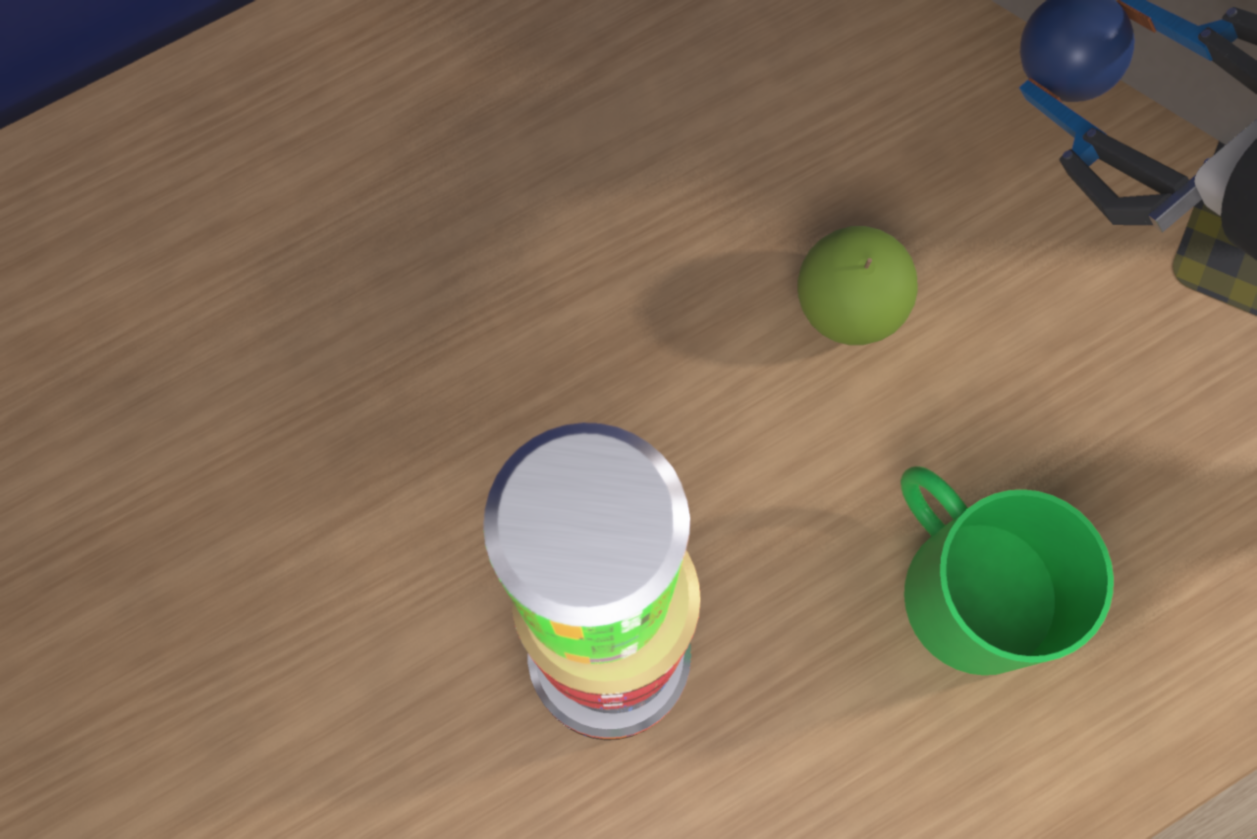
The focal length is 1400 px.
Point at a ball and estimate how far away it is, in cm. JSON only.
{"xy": [1077, 47], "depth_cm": 70.0}
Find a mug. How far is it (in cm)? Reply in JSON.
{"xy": [1004, 578], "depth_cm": 80.0}
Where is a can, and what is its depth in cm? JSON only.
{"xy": [588, 538], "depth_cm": 35.5}
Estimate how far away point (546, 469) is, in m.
0.360
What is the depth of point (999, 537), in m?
0.805
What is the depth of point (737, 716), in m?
0.784
